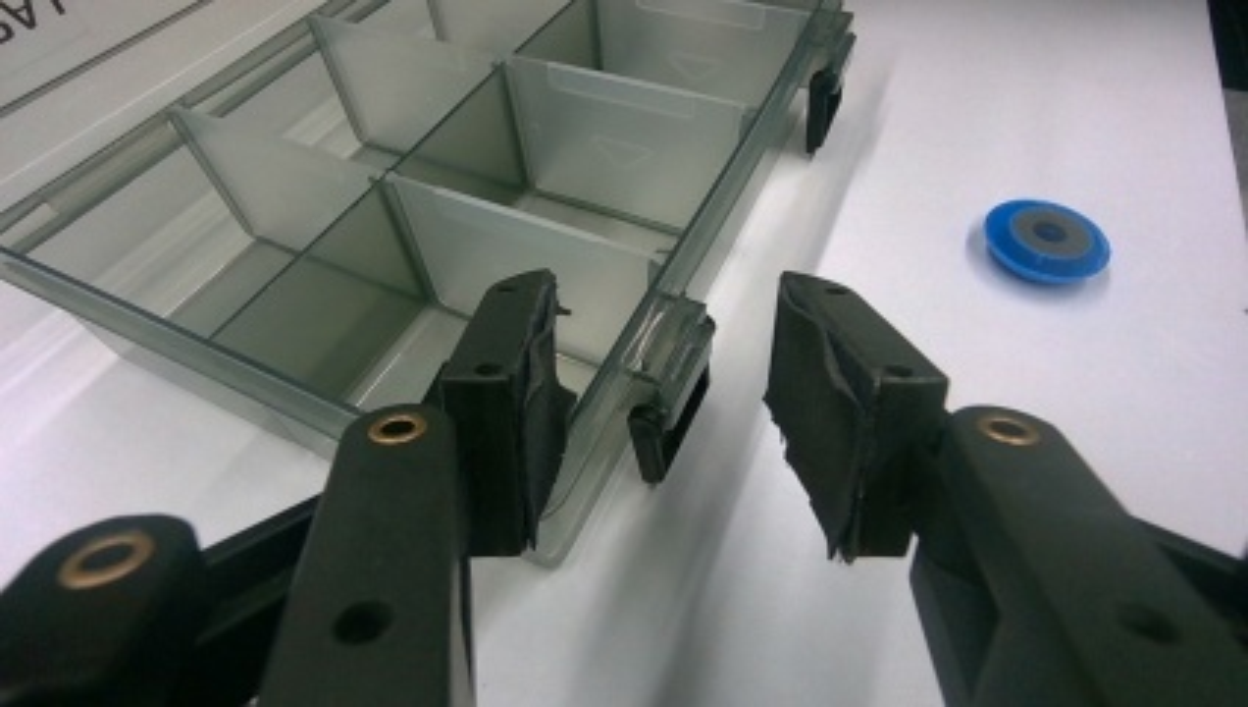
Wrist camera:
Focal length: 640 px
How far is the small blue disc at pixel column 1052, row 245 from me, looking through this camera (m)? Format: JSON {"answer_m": 0.159}
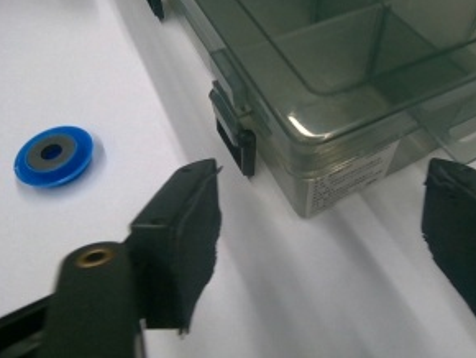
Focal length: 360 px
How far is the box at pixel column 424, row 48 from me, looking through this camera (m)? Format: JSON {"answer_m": 0.121}
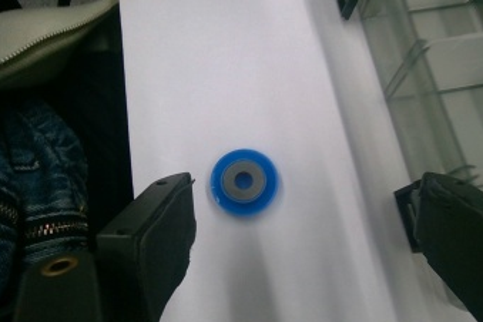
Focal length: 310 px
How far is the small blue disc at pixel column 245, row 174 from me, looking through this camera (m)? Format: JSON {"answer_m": 0.131}
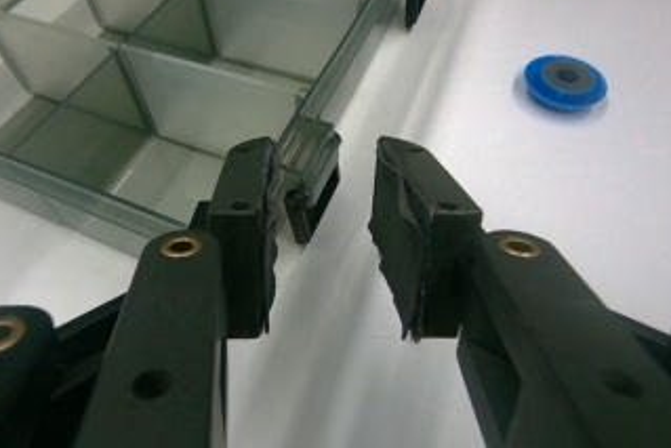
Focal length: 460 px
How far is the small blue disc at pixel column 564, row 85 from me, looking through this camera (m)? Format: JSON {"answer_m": 0.169}
